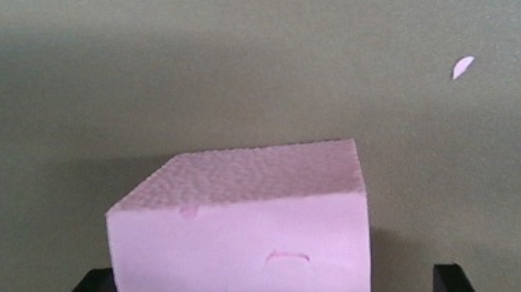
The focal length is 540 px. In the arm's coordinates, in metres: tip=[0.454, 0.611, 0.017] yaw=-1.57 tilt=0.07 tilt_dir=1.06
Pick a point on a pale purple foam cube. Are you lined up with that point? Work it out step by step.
Pale purple foam cube: at (240, 229)
Where the gripper would land: (278, 273)
Offset right in the image ≈ -0.002 m
Offset up in the image ≈ 0.030 m
Image right, in the arm's axes = (cos(yaw), sin(yaw)) = (cos(-1.57), sin(-1.57)) = (0.001, -1.000)
Image up, in the arm's axes = (-sin(yaw), cos(yaw)) = (1.000, 0.001)
Move = offset right · image right + offset up · image up = -0.002 · (0.001, -1.000) + 0.030 · (1.000, 0.001) = (0.030, 0.002) m
Goal = tip + move = (0.454, 0.611) + (0.030, 0.002) = (0.484, 0.613) m
Length of the move = √(0.030² + 0.002²) = 0.030 m
Lined up (within 0.02 m)? 0.030 ≥ 0.02, so no
